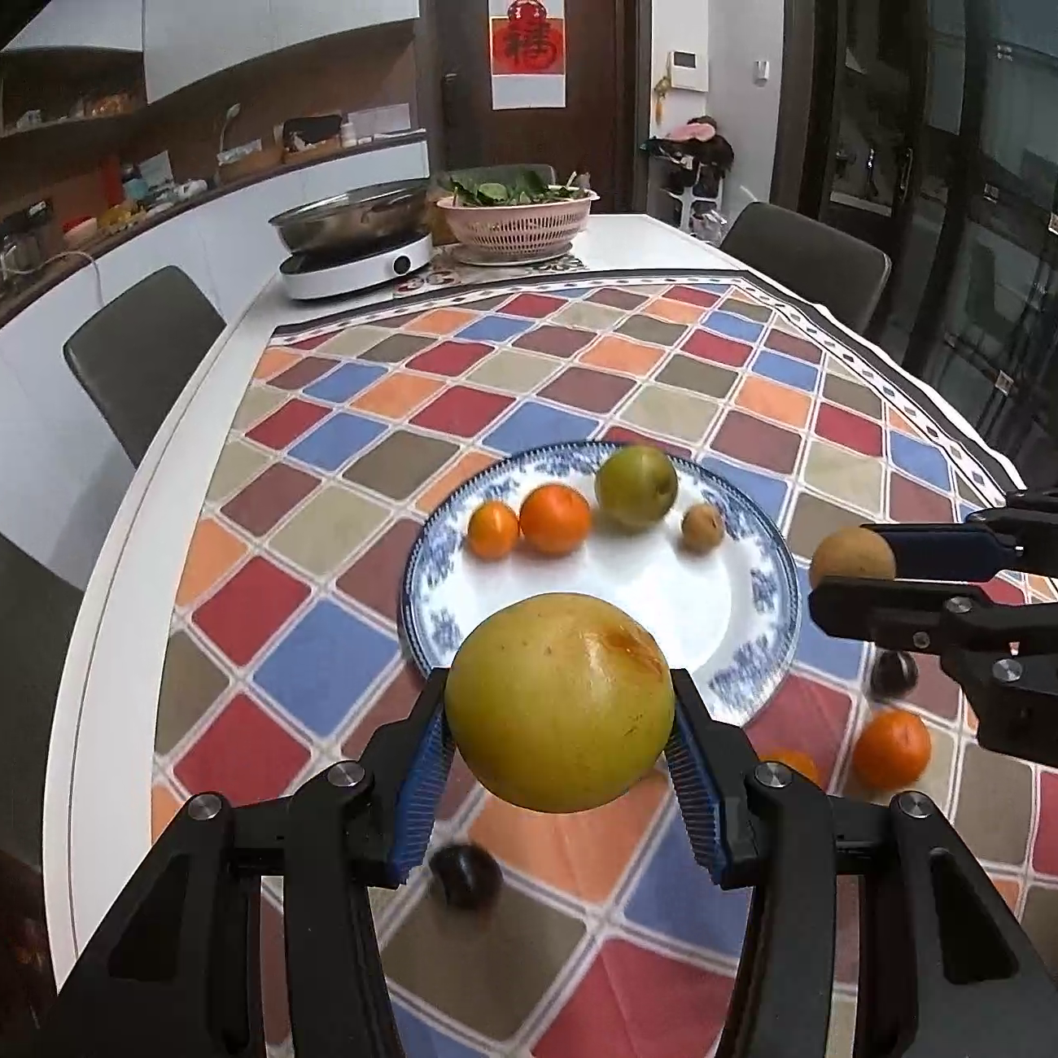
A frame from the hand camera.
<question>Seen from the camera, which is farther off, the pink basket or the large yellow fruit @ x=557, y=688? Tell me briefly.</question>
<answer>That would be the pink basket.</answer>
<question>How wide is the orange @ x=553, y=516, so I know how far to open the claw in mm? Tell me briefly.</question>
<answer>Just about 39 mm.</answer>
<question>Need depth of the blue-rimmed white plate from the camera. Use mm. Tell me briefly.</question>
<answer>Approximately 262 mm.</answer>
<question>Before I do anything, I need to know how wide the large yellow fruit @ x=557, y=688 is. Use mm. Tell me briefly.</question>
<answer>Approximately 43 mm.</answer>
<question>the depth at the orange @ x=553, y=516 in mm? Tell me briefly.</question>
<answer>Somewhere near 272 mm.</answer>
